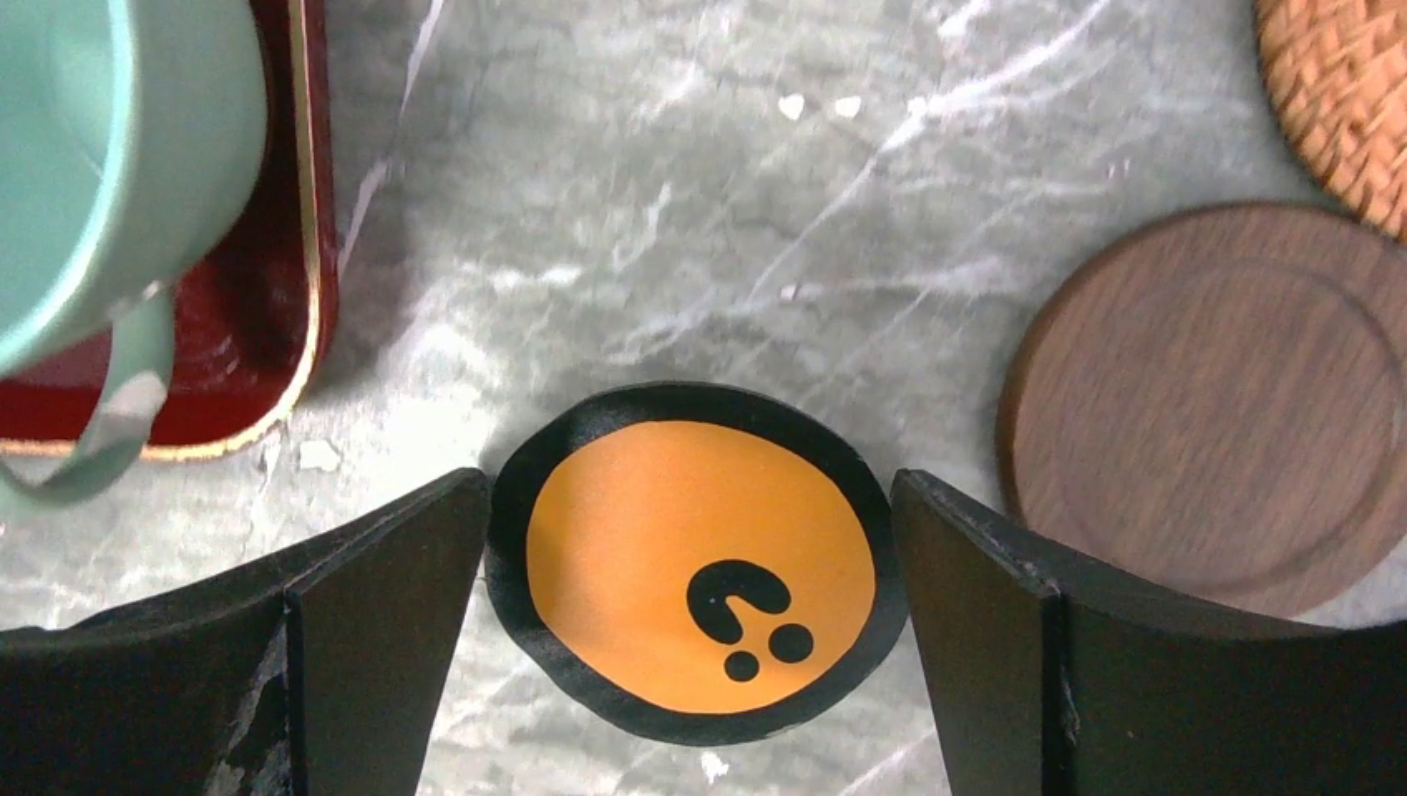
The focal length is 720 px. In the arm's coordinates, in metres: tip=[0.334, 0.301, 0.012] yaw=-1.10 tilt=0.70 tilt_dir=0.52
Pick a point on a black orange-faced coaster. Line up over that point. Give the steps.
Black orange-faced coaster: at (696, 587)
Spot straight below the gripper: (688, 485)
Gap right in the picture ≈ 0.001 m
Gap up in the picture ≈ -0.023 m
Picture right, in the arm's axes = (cos(yaw), sin(yaw)) = (cos(-1.10), sin(-1.10)) = (0.454, -0.891)
Picture up, in the arm's axes = (-sin(yaw), cos(yaw)) = (0.891, 0.454)
Move = gap right * picture right + gap up * picture up = 0.001 * (0.454, -0.891) + (-0.023) * (0.891, 0.454) = (-0.020, -0.011) m
Goal = tip + move = (0.334, 0.301) + (-0.020, -0.011) = (0.314, 0.290) m
Length of the move = sqrt((-0.020)^2 + (-0.011)^2) = 0.023 m
Already lined up (within 0.02 m)? 0.023 >= 0.02, so no
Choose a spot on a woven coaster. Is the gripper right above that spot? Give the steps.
Woven coaster: at (1331, 40)
Spot straight below the gripper: (688, 485)
Gap right in the picture ≈ 0.120 m
Gap up in the picture ≈ 0.085 m
Picture right, in the arm's axes = (cos(yaw), sin(yaw)) = (cos(-1.10), sin(-1.10)) = (0.454, -0.891)
Picture up, in the arm's axes = (-sin(yaw), cos(yaw)) = (0.891, 0.454)
Move = gap right * picture right + gap up * picture up = 0.120 * (0.454, -0.891) + 0.085 * (0.891, 0.454) = (0.130, -0.068) m
Goal = tip + move = (0.334, 0.301) + (0.130, -0.068) = (0.464, 0.233) m
Length of the move = sqrt(0.130^2 + (-0.068)^2) = 0.147 m
Lined up (within 0.02 m)? 0.147 >= 0.02, so no
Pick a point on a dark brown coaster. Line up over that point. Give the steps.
Dark brown coaster: at (1198, 423)
Spot straight below the gripper: (688, 485)
Gap right in the picture ≈ 0.103 m
Gap up in the picture ≈ 0.013 m
Picture right, in the arm's axes = (cos(yaw), sin(yaw)) = (cos(-1.10), sin(-1.10)) = (0.454, -0.891)
Picture up, in the arm's axes = (-sin(yaw), cos(yaw)) = (0.891, 0.454)
Move = gap right * picture right + gap up * picture up = 0.103 * (0.454, -0.891) + 0.013 * (0.891, 0.454) = (0.058, -0.086) m
Goal = tip + move = (0.334, 0.301) + (0.058, -0.086) = (0.392, 0.215) m
Length of the move = sqrt(0.058^2 + (-0.086)^2) = 0.104 m
Already lined up (within 0.02 m)? 0.104 >= 0.02, so no
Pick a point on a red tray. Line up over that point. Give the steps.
Red tray: at (256, 297)
Spot straight below the gripper: (688, 485)
Gap right in the picture ≈ -0.086 m
Gap up in the picture ≈ 0.040 m
Picture right, in the arm's axes = (cos(yaw), sin(yaw)) = (cos(-1.10), sin(-1.10)) = (0.454, -0.891)
Picture up, in the arm's axes = (-sin(yaw), cos(yaw)) = (0.891, 0.454)
Move = gap right * picture right + gap up * picture up = -0.086 * (0.454, -0.891) + 0.040 * (0.891, 0.454) = (-0.003, 0.095) m
Goal = tip + move = (0.334, 0.301) + (-0.003, 0.095) = (0.331, 0.396) m
Length of the move = sqrt((-0.003)^2 + 0.095^2) = 0.095 m
Already lined up (within 0.02 m)? 0.095 >= 0.02, so no
